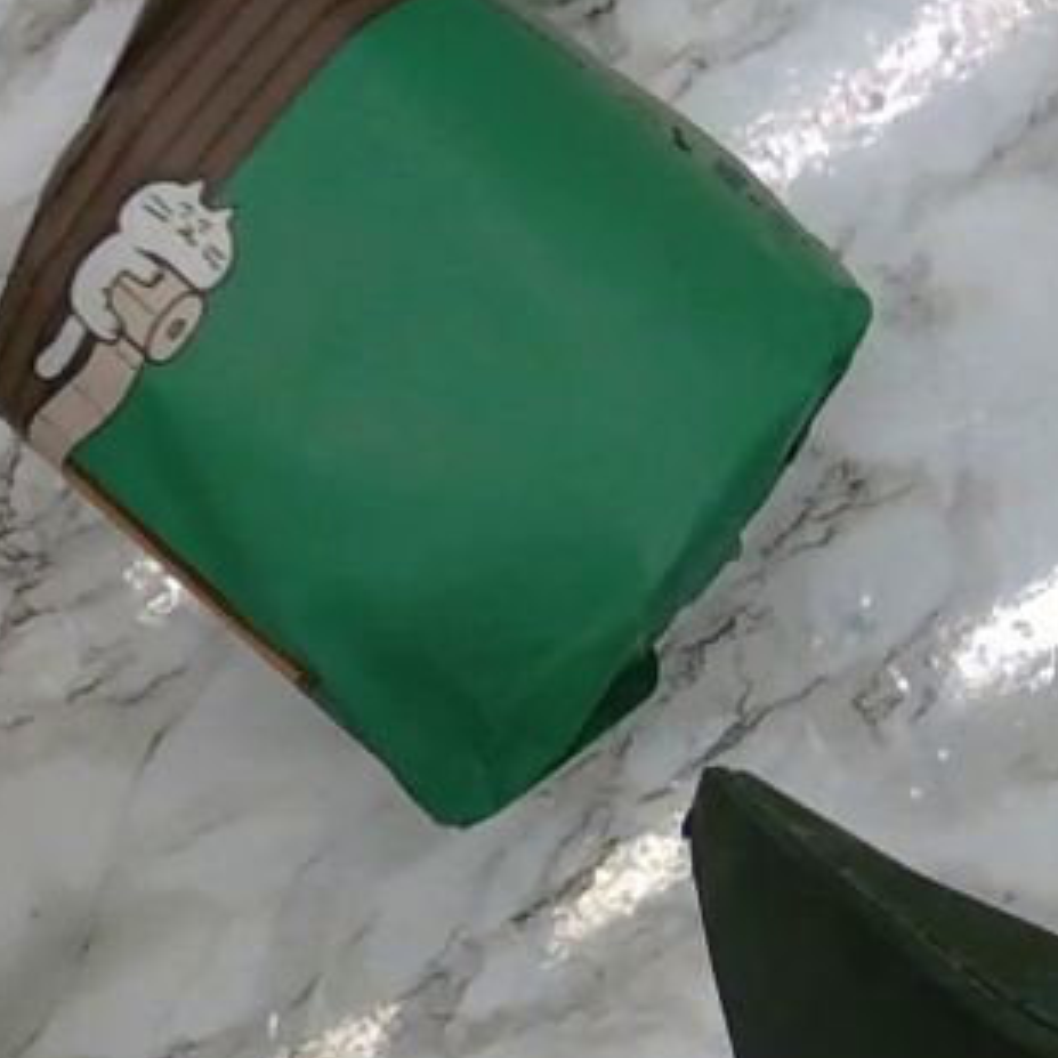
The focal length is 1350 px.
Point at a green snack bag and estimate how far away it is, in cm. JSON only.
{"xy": [419, 340], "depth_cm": 19.4}
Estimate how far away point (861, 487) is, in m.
0.288
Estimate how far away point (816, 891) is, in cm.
11.0
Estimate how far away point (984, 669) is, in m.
0.288
